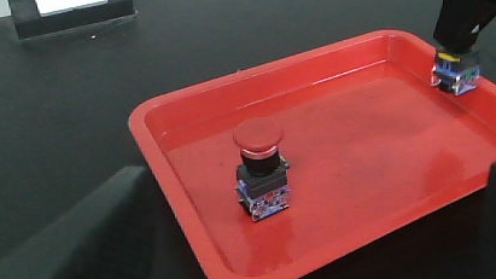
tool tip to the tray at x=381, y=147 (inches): 17.4
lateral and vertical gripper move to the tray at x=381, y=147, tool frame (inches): right by 2.4 / down by 8.4
